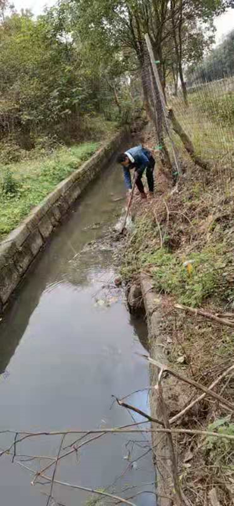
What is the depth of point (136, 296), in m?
5.04
